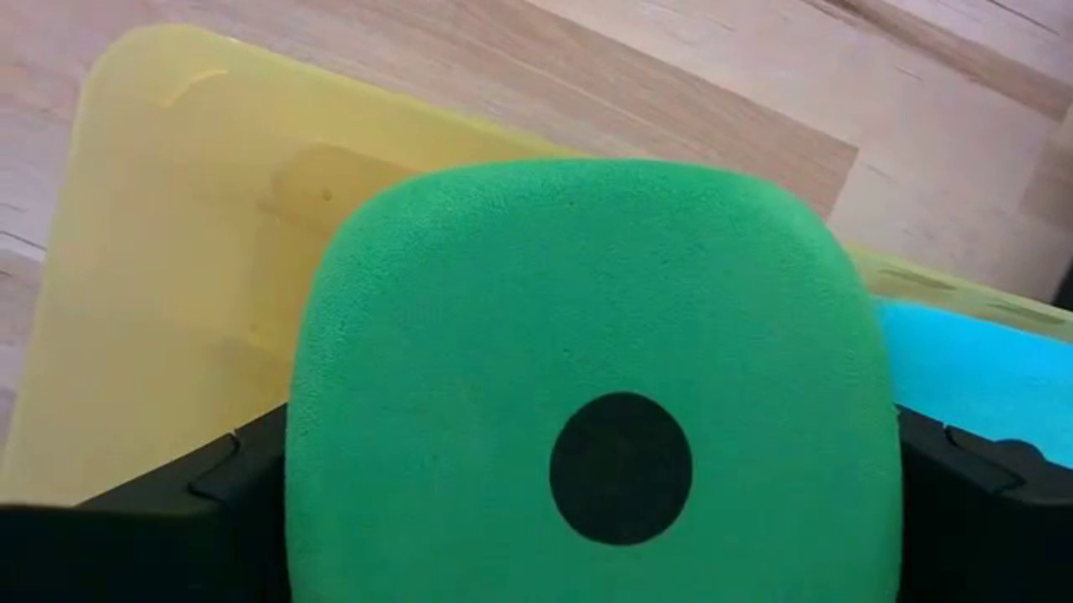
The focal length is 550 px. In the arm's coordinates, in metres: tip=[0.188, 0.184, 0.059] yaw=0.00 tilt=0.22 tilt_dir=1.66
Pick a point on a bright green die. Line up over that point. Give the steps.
Bright green die: pixel (585, 386)
Where the gripper would land: (587, 391)
Offset right in the picture ≈ -0.004 m
Offset up in the picture ≈ 0.015 m
Picture right, in the arm's axes = (cos(yaw), sin(yaw)) = (cos(0.00), sin(0.00)) = (1.000, 0.000)
Picture up, in the arm's axes = (-sin(yaw), cos(yaw)) = (0.000, 1.000)
Move = offset right × picture right + offset up × picture up = -0.004 × (1.000, 0.000) + 0.015 × (0.000, 1.000) = (-0.004, 0.015) m
New position = tip + move = (0.188, 0.184) + (-0.004, 0.015) = (0.184, 0.199) m
Length of the move = √((-0.004)² + 0.015²) = 0.016 m
Lined up to begin with (within 0.02 m)? 0.016 < 0.02, so yes
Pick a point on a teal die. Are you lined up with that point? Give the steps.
Teal die: pixel (990, 377)
Where the gripper would land: (587, 391)
Offset right in the picture ≈ 0.078 m
Offset up in the picture ≈ 0.004 m
Picture right, in the arm's axes = (cos(yaw), sin(yaw)) = (cos(0.00), sin(0.00)) = (1.000, 0.000)
Picture up, in the arm's axes = (-sin(yaw), cos(yaw)) = (0.000, 1.000)
Move = offset right × picture right + offset up × picture up = 0.078 × (1.000, 0.000) + 0.004 × (0.000, 1.000) = (0.078, 0.004) m
New position = tip + move = (0.188, 0.184) + (0.078, 0.004) = (0.266, 0.188) m
Length of the move = √(0.078² + 0.004²) = 0.078 m
Lined up (within 0.02 m)? 0.078 ≥ 0.02, so no
